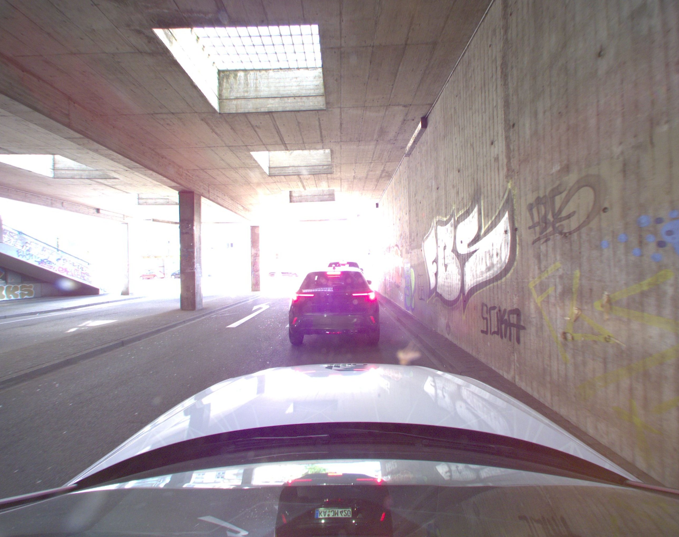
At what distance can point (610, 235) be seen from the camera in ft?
6.33

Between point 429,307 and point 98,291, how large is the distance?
64.6ft

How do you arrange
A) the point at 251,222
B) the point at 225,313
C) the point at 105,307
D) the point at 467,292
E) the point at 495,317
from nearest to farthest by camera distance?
the point at 495,317
the point at 467,292
the point at 225,313
the point at 105,307
the point at 251,222

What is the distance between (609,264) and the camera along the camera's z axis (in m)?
1.96

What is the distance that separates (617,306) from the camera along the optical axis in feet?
6.25

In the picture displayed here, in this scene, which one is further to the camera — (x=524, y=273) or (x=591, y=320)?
(x=524, y=273)

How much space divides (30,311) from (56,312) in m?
0.71

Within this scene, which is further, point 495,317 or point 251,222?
point 251,222

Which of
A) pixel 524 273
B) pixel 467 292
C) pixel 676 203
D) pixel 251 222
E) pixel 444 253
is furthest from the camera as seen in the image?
pixel 251 222

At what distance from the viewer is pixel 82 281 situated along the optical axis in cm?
1504

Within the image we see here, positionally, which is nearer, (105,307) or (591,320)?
(591,320)

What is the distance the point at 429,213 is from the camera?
19.4ft

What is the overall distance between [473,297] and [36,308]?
17.0m

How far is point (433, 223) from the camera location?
558cm

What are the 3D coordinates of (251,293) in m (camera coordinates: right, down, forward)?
(-4.95, 1.38, 14.52)

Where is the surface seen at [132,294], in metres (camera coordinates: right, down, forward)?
(-12.97, 1.61, 16.27)

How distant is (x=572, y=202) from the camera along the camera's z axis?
2.25m

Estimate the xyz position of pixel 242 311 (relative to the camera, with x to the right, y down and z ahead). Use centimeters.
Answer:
(-338, 148, 896)

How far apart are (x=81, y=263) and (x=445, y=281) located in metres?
19.7

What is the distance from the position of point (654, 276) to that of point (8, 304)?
20.5 m

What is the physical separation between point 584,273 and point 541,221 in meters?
0.66

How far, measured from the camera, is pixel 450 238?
15.7 feet

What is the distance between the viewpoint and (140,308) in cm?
1042
